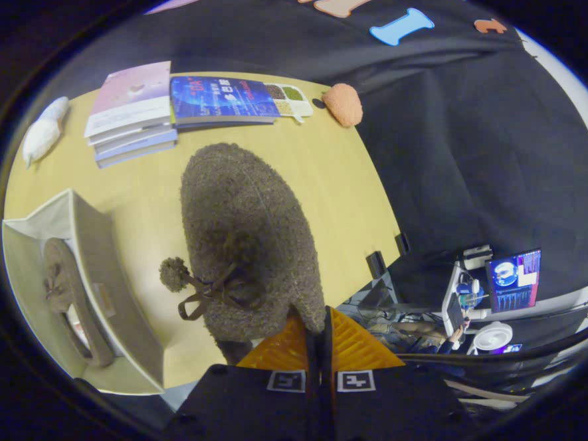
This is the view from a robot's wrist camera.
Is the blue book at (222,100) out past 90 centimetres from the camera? No.
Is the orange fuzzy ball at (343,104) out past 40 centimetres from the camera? Yes.
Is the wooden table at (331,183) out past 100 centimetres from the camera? No.
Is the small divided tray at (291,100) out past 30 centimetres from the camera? Yes.
